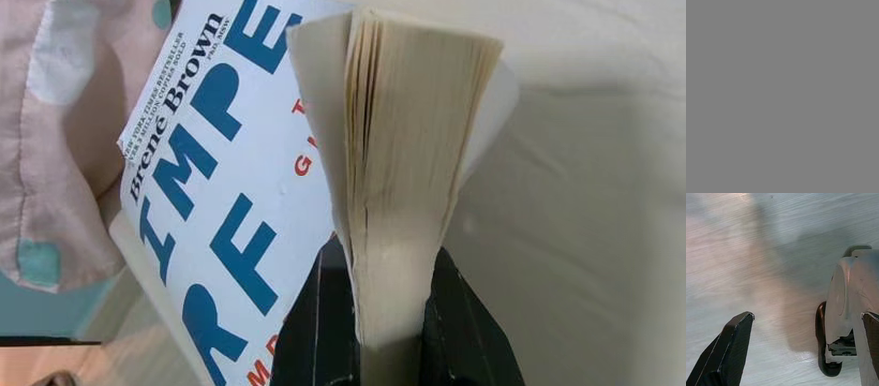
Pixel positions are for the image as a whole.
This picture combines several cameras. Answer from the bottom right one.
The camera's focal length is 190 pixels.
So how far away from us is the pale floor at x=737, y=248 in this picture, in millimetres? 523 millimetres
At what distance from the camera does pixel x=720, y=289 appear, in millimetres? 524 millimetres
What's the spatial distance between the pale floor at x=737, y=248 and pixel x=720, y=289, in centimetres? 12 centimetres
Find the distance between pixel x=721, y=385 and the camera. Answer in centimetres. 7 centimetres
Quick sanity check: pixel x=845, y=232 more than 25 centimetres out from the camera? yes
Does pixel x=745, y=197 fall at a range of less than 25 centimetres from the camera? no
